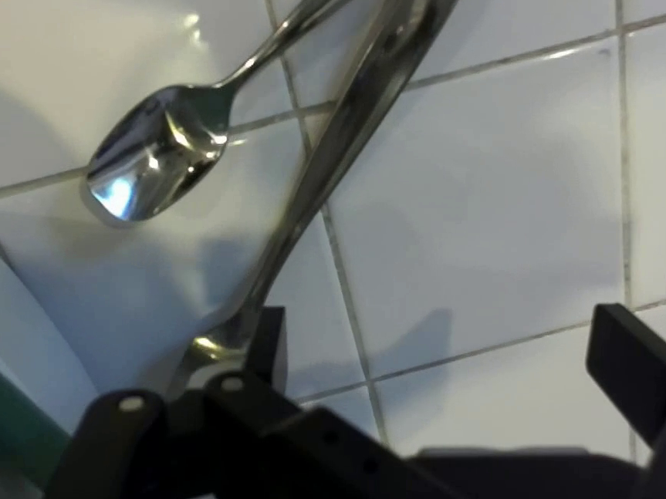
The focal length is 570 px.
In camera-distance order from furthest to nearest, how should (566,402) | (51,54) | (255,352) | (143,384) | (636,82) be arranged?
(566,402)
(143,384)
(636,82)
(51,54)
(255,352)

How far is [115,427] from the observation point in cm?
10.0

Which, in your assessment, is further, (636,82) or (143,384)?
(143,384)

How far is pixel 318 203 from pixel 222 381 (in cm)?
9.8

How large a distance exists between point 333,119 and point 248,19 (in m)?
0.041

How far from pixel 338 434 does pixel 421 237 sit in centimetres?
13.0

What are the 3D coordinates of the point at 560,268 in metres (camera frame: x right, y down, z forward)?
(0.090, 0.007, 0.224)

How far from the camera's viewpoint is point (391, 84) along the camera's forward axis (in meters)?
0.186

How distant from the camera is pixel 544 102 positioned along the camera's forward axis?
0.197 metres

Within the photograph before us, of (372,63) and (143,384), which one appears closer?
(372,63)

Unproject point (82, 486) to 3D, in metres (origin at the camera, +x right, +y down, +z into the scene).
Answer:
(-0.038, 0.036, 0.087)

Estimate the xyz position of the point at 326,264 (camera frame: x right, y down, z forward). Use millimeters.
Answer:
(-2, 6, 213)

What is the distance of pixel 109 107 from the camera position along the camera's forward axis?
7.20 inches

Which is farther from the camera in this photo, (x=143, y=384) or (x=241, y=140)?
(x=143, y=384)

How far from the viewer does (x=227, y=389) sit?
0.369ft

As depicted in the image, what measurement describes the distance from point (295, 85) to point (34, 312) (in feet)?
0.394

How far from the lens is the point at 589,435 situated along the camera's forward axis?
10.29 inches

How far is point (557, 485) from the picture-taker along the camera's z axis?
0.088 metres

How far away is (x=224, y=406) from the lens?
0.107 m

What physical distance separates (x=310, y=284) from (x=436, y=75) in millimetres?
88

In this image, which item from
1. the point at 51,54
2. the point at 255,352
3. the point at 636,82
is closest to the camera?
the point at 255,352

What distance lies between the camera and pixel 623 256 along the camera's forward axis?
0.739ft

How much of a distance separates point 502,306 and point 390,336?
0.047 metres
